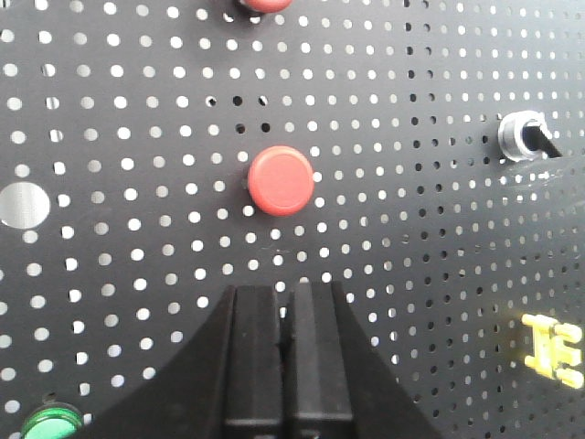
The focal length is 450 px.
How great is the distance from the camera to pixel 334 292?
10.8 cm

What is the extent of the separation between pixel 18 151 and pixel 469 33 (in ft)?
0.996

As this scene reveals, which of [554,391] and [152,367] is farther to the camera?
[554,391]

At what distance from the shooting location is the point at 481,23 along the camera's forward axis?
33.5cm

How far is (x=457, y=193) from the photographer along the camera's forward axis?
1.099ft

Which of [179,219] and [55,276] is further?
[179,219]

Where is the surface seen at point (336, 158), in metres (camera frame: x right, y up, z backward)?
(0.036, 0.027, -0.288)

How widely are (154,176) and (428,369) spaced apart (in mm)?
236

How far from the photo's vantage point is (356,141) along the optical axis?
0.293 m

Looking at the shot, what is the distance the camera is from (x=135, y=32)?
0.235m

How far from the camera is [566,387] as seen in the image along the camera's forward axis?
1.280 feet

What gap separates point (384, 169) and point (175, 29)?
15.8 centimetres

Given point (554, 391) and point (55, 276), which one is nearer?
point (55, 276)

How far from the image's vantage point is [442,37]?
0.320 meters

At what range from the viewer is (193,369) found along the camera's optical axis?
3.06 inches

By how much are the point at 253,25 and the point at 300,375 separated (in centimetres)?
22.4

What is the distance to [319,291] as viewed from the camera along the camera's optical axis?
0.353 feet

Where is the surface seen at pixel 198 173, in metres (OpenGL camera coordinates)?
(-0.046, 0.015, -0.252)

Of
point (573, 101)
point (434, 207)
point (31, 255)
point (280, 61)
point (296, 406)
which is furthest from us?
point (573, 101)

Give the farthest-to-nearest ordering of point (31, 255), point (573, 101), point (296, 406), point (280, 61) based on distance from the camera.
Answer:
point (573, 101) → point (280, 61) → point (31, 255) → point (296, 406)

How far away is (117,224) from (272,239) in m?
0.090

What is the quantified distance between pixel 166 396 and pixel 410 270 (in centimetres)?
27.2

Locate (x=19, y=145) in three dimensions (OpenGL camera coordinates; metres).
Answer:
(-0.125, 0.026, -0.217)
